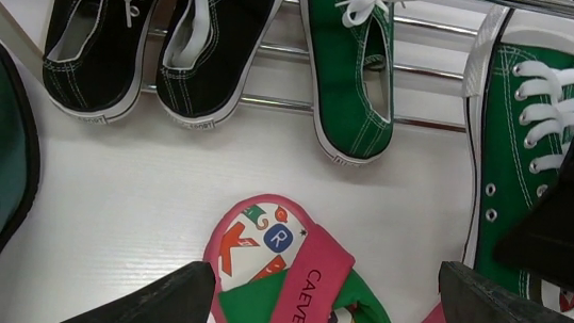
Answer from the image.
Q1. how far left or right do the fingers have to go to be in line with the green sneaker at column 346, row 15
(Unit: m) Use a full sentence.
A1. The horizontal offset in the image from the tool tip to the green sneaker at column 346, row 15 is 0.010 meters right.

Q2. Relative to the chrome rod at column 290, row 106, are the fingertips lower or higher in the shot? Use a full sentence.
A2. In the shot, the fingertips appear lower than the chrome rod at column 290, row 106.

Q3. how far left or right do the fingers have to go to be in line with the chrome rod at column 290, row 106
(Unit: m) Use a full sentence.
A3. The horizontal offset in the image from the tool tip to the chrome rod at column 290, row 106 is 0.042 meters left.

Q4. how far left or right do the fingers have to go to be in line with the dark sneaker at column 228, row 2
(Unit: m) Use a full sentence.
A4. The horizontal offset in the image from the tool tip to the dark sneaker at column 228, row 2 is 0.083 meters left.

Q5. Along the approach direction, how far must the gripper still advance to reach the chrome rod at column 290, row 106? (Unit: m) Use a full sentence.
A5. The forward distance from the fingertips along the tool axis to the chrome rod at column 290, row 106 is 0.258 meters.

